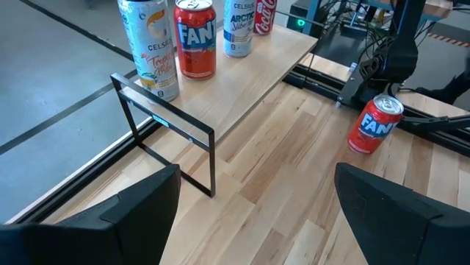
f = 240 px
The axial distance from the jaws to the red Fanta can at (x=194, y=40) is 0.293 meters.
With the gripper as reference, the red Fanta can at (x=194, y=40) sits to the left.
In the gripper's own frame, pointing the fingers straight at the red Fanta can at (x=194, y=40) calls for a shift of 0.075 meters left and 0.067 meters up.
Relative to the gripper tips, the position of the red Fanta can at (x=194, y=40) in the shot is higher.
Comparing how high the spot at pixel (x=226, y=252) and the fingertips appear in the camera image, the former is lower.
